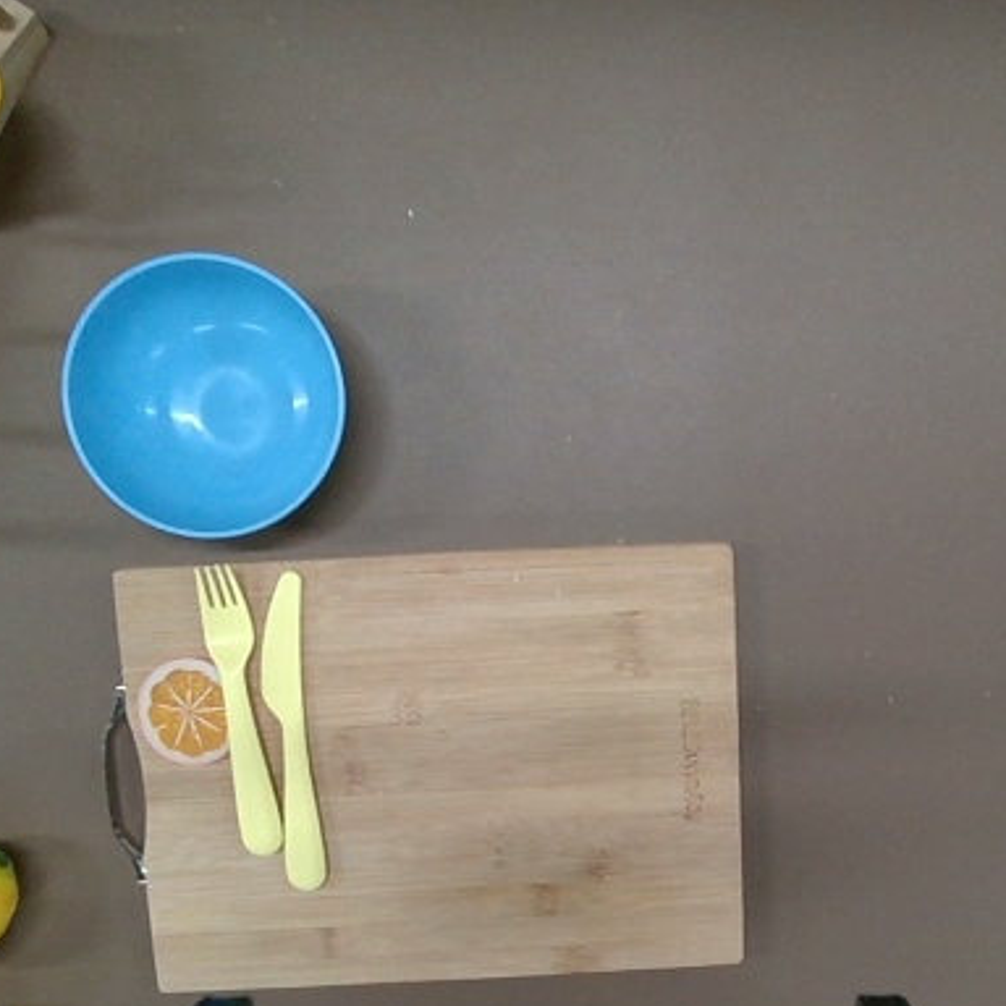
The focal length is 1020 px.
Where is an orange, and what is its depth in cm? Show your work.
Position in the image: (184, 726)
Opposite edges: (183, 658), (183, 763)
Size in pixels = 763 − 658 = 105 px
Physical size ≈ 5.7 cm
Distance from the camera = focal length × physical size / size in pixels = 1020 × 5.7 / 105 = 55.4 cm
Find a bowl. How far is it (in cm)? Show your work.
Position in the image: (203, 386)
Opposite edges: (204, 252), (204, 538)
Size in pixels = 538 − 252 = 286 px
Physical size ≈ 13.5 cm
Distance from the camera = focal length × physical size / size in pixels = 1020 × 13.5 / 286 = 48.1 cm
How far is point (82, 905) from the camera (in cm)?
56.7
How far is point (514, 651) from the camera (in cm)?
54.5
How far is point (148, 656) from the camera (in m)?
0.54
